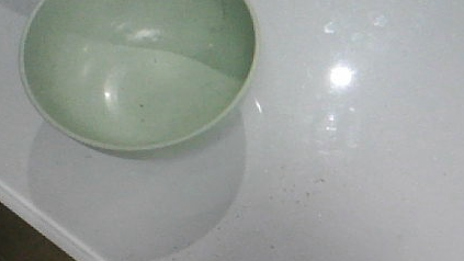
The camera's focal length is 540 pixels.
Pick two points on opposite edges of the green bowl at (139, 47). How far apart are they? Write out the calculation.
Real size ≈ 13.0 cm
Edges: (21, 50), (256, 50)
Size in pixels = 256 − 21 = 235 px
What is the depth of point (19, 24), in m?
0.377
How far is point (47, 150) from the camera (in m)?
0.344
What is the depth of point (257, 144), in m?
0.347
